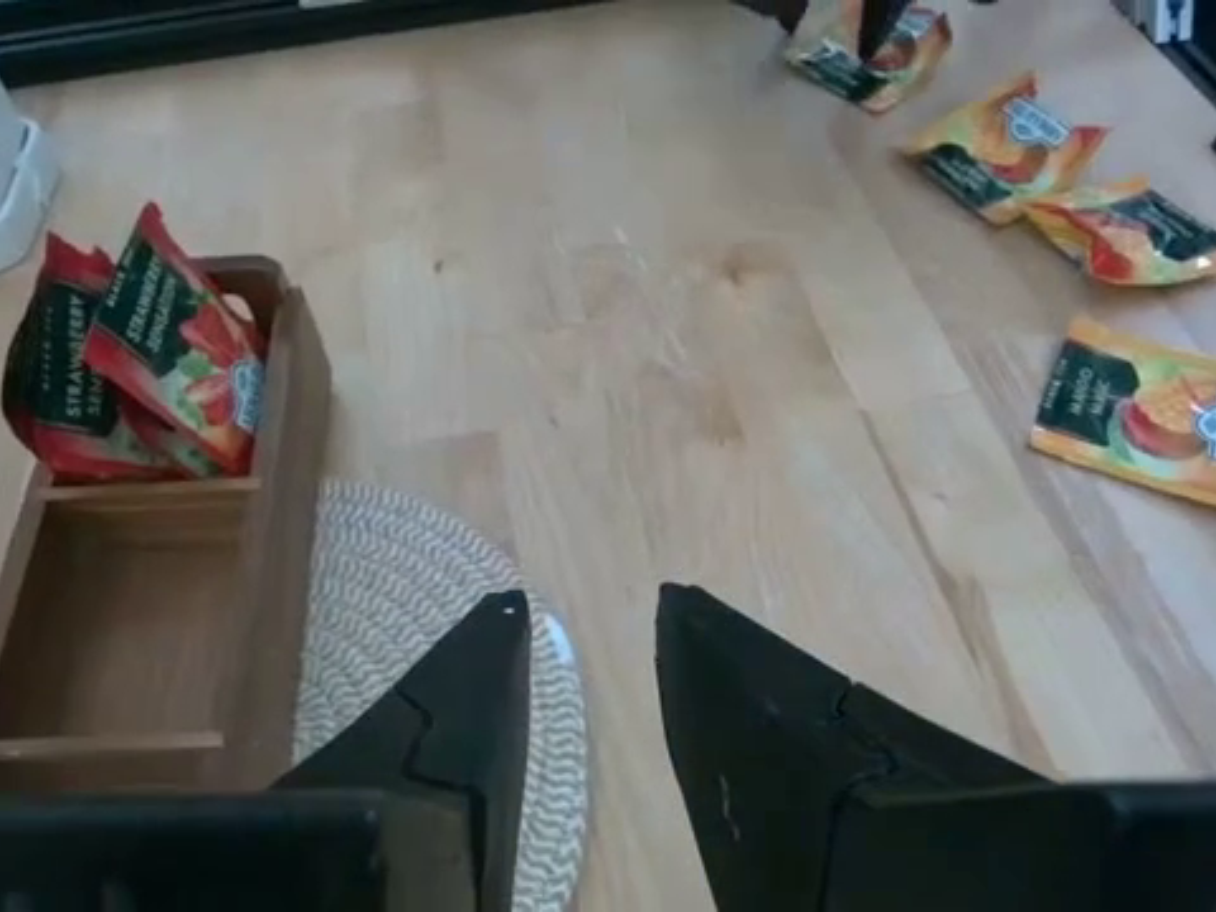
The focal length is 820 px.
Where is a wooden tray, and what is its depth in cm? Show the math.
Location: (133, 680)
Edge pixels: (24, 515), (311, 549)
Size in the image = √((311 − 24)² + (549 − 515)²) = 289 px
True size ≈ 8.6 cm
Depth = focal length × true size ÷ size in the image = 820 × 8.6 ÷ 289 = 24.4 cm
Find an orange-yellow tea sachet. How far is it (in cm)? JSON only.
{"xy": [1164, 416], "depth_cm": 29.9}
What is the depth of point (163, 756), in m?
0.21
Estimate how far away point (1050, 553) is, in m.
0.28
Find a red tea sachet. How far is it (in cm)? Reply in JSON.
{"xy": [173, 343], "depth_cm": 23.9}
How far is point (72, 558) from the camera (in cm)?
26.2
